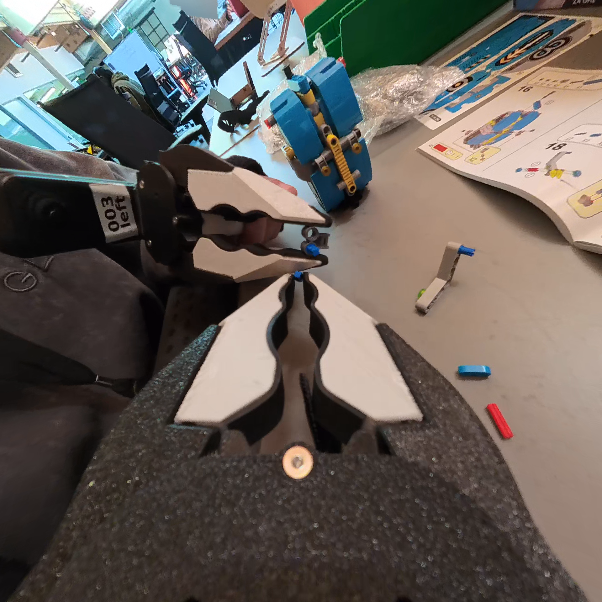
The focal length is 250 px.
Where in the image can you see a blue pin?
(297,275)

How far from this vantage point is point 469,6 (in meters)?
0.34

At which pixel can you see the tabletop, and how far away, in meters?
[488, 325], 0.156 meters

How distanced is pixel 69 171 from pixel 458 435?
44.5 centimetres

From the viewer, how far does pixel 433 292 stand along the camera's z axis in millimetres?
176

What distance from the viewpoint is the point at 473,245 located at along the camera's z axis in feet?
0.62

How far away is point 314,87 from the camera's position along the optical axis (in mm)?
204

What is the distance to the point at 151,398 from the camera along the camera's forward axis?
0.225 feet

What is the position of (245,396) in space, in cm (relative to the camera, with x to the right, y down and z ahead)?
(-1.5, 2.6, 6.9)

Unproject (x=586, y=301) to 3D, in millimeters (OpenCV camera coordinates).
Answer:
(157, 0, 139)

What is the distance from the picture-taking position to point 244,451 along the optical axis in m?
0.06

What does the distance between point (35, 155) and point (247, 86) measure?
90.2 cm

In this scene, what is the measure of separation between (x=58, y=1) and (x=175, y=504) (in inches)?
291.43

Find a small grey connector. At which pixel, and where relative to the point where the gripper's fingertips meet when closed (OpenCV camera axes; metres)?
(313,235), offset (0.008, -0.020, -0.015)

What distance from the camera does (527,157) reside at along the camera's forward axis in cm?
18.8

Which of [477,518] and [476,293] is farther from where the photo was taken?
[476,293]

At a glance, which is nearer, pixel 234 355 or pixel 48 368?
pixel 234 355

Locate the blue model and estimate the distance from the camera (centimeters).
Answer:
(320, 130), 21.5 centimeters

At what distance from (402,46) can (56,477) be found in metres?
0.60

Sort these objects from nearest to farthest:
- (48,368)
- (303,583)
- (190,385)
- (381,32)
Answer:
1. (303,583)
2. (190,385)
3. (48,368)
4. (381,32)

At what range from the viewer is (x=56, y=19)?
14.305ft
